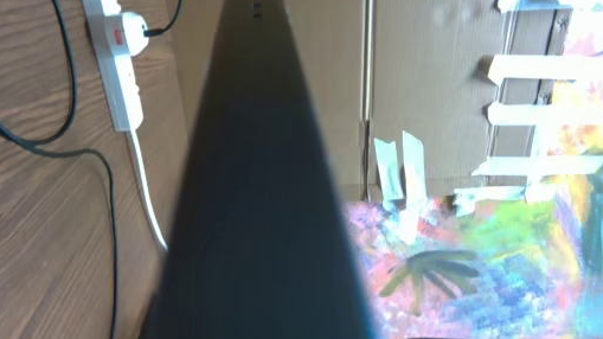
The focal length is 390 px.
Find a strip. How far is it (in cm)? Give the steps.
Position in the image: (502, 165)
Edge pixels: (479, 167), (601, 164)
Span in the image = √((601 - 479)² + (167 - 164)²) = 122 px
Actual span ≈ 31.7 cm
Depth = focal length × actual span / span in the image = 390 × 31.7 / 122 = 101.3 cm
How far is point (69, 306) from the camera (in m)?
0.391
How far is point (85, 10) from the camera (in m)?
0.462
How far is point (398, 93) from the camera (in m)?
0.925
